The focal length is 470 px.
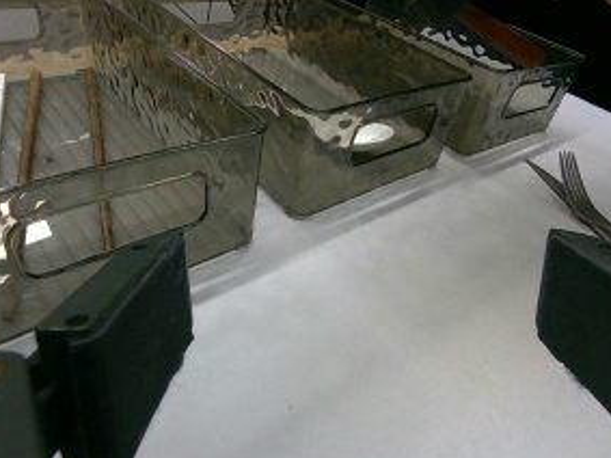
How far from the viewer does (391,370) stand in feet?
0.74

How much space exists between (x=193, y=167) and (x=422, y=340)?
0.14 meters

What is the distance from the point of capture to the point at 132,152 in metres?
0.33

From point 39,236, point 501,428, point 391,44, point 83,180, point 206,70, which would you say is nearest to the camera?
point 83,180

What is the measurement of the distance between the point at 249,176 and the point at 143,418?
17.3cm

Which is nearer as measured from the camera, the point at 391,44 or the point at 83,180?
the point at 83,180

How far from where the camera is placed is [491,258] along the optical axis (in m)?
0.30

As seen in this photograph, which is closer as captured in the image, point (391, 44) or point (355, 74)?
point (391, 44)

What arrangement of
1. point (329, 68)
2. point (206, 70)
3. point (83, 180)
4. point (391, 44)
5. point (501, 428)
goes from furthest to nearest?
point (329, 68) > point (391, 44) > point (206, 70) > point (501, 428) > point (83, 180)

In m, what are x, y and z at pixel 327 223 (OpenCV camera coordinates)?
(0.014, -0.004, 0.302)

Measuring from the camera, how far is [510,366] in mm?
235

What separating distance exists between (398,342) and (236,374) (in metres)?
0.08

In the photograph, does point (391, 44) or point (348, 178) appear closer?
point (348, 178)

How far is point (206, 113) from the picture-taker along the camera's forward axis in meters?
0.28

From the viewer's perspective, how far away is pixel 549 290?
3.71 inches

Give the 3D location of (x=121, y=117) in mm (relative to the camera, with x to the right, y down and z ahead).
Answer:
(-139, -85, 361)

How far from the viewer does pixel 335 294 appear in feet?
0.84

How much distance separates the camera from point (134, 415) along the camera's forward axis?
0.07 meters

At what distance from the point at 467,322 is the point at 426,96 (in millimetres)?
147

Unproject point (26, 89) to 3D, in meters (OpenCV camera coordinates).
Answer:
(-0.217, -0.109, 0.373)

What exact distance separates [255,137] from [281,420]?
12.8cm

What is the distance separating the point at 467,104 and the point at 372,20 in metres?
0.11

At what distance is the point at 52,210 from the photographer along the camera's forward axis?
0.602 ft
